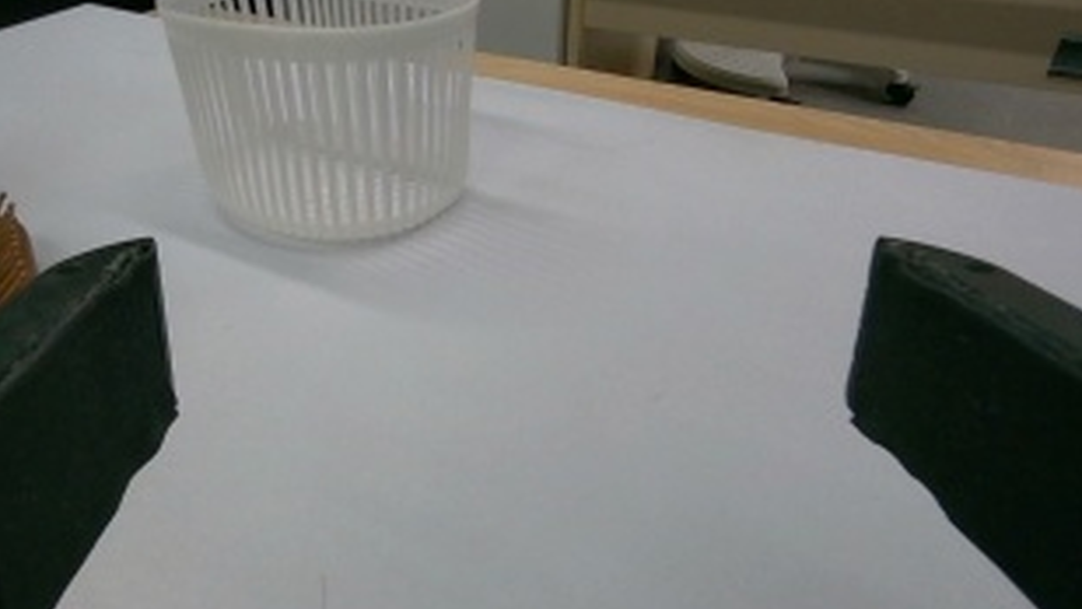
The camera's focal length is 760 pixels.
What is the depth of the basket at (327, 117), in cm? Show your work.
True size ≈ 12.7 cm
Edge pixels: (184, 100), (477, 16)
Size in the image = √((477 - 184)² + (100 - 16)²) = 305 px
Distance from the camera = focal length × true size / size in the image = 760 × 12.7 / 305 = 31.6 cm
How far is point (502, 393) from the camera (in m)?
0.25
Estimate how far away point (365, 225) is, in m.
0.32
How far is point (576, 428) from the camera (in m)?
0.23
